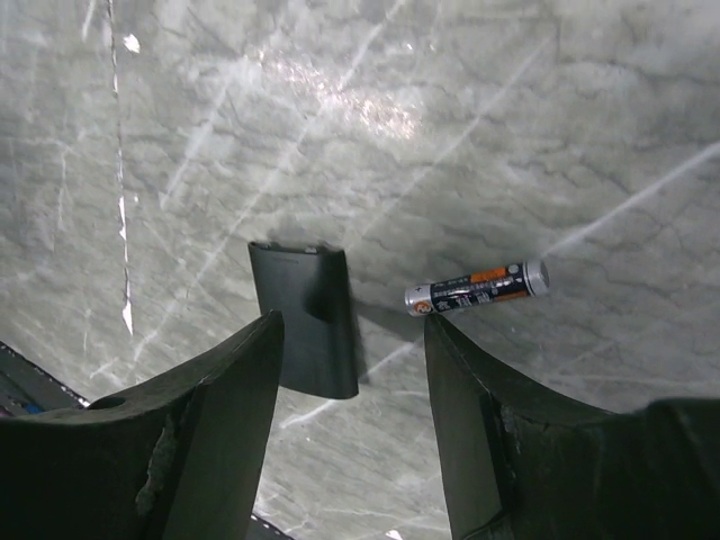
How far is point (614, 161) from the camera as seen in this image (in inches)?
4.13

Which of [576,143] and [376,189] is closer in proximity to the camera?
[576,143]

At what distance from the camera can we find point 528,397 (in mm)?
77

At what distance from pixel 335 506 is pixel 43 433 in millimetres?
222

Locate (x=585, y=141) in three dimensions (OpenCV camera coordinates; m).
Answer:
(0.052, -0.030, 0.105)

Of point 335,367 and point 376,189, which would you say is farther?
point 335,367

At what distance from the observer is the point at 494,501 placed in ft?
0.219

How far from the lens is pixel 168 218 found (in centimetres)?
18.0

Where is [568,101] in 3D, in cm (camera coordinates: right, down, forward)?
(4.7, -3.9, 10.3)

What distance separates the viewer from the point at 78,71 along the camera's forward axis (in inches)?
6.40

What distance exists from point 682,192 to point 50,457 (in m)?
0.127

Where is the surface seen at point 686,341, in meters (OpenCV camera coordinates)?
(0.086, 0.020, 0.118)

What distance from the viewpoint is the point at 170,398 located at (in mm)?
76

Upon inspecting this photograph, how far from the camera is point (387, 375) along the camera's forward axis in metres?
0.171

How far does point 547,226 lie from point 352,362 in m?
0.088

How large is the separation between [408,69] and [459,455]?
3.70 inches

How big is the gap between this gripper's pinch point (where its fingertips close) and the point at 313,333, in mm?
23

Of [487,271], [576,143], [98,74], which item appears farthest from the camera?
[98,74]

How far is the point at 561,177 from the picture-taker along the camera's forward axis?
0.112m

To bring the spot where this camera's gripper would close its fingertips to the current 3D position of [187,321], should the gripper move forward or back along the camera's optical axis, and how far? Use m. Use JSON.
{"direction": "forward", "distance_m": 0.061}

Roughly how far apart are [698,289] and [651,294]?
0.39 inches

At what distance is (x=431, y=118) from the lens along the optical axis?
0.387ft

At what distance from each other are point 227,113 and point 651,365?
0.150 m

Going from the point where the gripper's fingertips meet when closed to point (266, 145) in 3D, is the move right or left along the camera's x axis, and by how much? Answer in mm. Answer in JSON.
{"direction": "left", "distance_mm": 28}

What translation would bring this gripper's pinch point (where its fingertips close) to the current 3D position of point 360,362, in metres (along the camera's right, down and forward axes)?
(0.002, 0.019, 0.024)

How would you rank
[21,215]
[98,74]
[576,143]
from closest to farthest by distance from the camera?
[576,143], [98,74], [21,215]

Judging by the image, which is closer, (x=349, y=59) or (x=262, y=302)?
(x=349, y=59)
